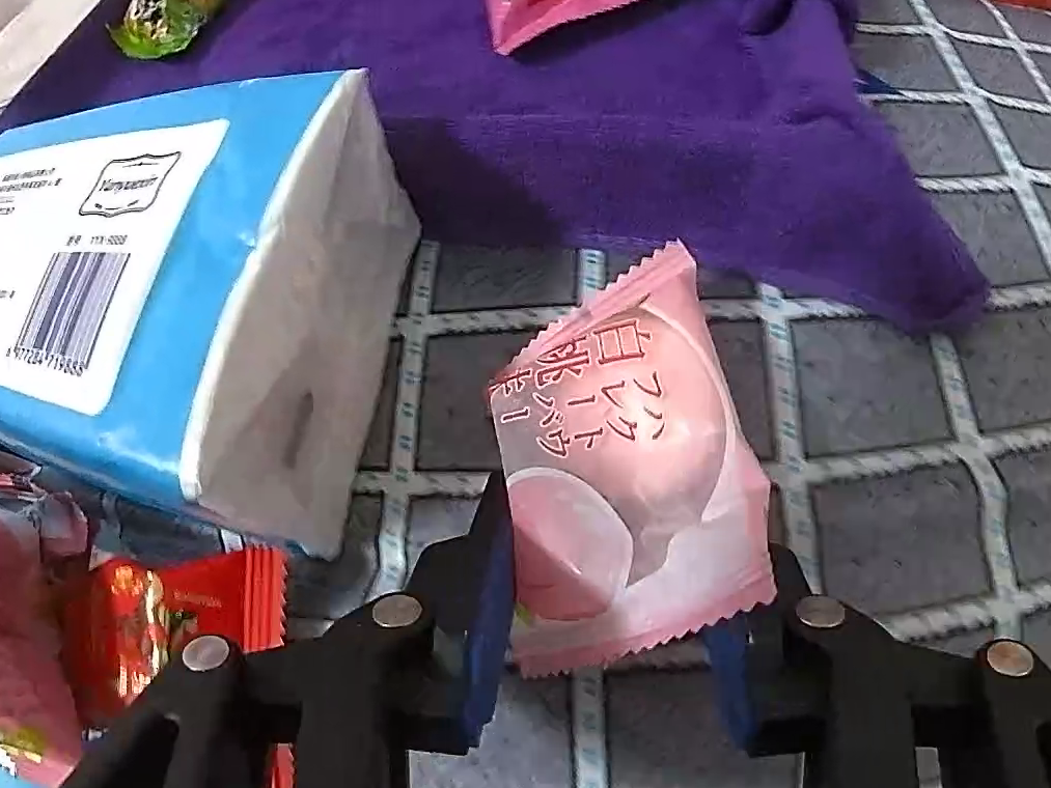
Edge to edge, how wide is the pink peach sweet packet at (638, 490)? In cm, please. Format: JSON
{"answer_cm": 3.9}
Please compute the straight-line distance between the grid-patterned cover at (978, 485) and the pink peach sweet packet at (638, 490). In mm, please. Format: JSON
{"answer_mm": 81}
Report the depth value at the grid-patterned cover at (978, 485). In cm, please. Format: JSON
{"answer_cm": 12.0}
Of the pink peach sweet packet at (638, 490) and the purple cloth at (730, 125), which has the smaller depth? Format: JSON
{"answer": "pink peach sweet packet"}
